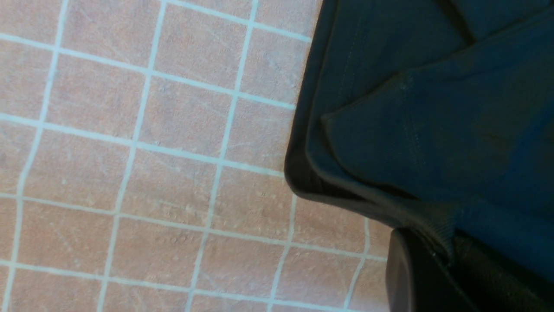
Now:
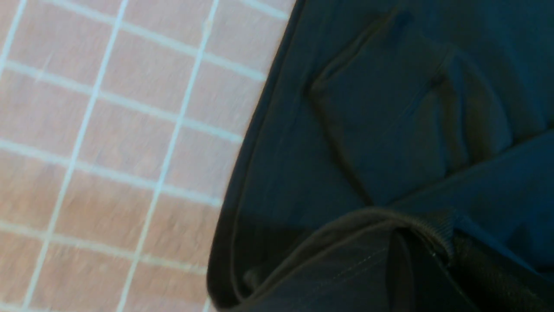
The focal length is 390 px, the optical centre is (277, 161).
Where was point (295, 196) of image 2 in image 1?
[379, 35]
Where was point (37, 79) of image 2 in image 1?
out of view
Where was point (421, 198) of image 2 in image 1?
[515, 31]
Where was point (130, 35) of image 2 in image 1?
out of view
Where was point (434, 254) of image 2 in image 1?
on the gripper
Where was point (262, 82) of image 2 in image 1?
out of view
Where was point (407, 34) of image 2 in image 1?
out of view
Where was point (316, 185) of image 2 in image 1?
[401, 22]
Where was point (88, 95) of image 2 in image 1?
out of view
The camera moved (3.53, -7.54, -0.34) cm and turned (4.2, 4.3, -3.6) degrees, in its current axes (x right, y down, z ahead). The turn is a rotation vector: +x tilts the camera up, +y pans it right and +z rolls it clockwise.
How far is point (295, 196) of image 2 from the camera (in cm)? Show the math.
Same point in image 1: (379, 35)
Lens distortion: small
Corrected for the turn = (379, 35) rotated by (-4.2, -4.3, 3.6) degrees = (353, 73)
Disparity in y = 73 − 196 = -123 px
Pixels from centre = 73 − 161 = -88 px
Depth = (focal length × move down − pixels from centre × move ahead) / disparity = (390 × (-7.54) − (-88) × (-0.34)) / (-123) = (-2940.6 − 29.92) / (-123) = -2970.52 / (-123) = 24.2 cm
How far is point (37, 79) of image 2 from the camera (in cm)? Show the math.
Same point in image 1: out of view, so can't triangulate
Depth ≈ 21.9 cm
